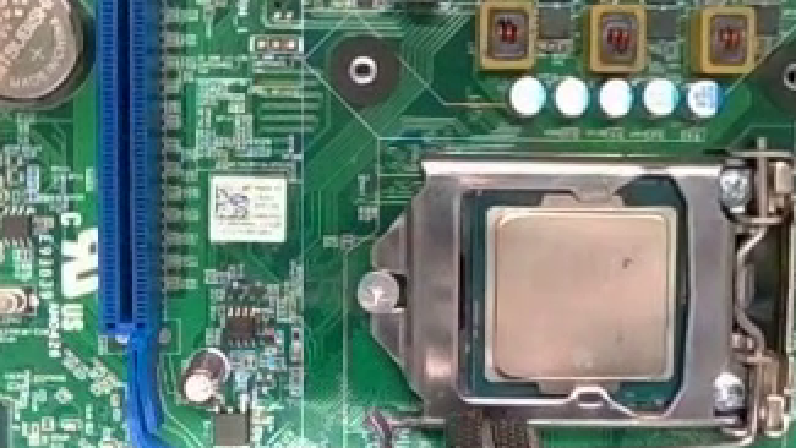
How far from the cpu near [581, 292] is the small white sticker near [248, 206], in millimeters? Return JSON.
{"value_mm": 58}

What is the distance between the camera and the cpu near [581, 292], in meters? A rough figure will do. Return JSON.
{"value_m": 0.16}

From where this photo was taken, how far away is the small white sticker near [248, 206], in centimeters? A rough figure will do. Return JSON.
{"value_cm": 17}

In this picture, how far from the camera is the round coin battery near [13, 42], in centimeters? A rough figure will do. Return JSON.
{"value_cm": 16}

